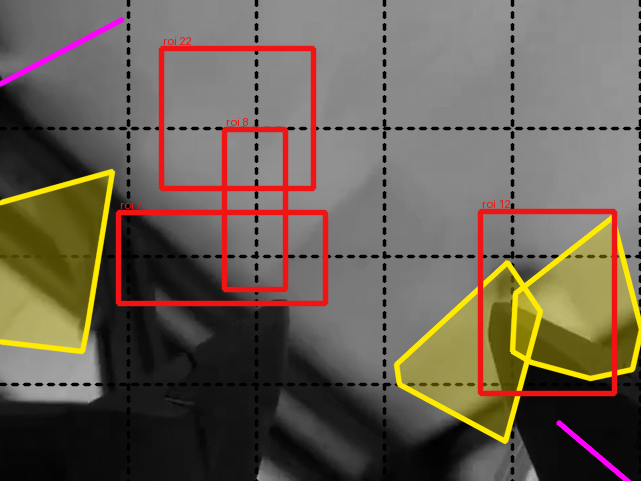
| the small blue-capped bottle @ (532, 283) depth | 193 millimeters. |
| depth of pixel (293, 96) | 195 millimeters. |
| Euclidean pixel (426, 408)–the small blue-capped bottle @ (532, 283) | 104 millimeters. |
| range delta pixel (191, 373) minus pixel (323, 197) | -143 millimeters. |
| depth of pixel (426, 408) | 251 millimeters. |
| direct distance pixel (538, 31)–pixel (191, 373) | 177 millimeters. |
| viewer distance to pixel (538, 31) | 165 millimeters. |
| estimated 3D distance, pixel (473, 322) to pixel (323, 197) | 102 millimeters. |
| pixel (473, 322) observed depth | 222 millimeters. |
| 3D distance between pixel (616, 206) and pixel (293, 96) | 153 millimeters. |
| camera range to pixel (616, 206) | 185 millimeters. |
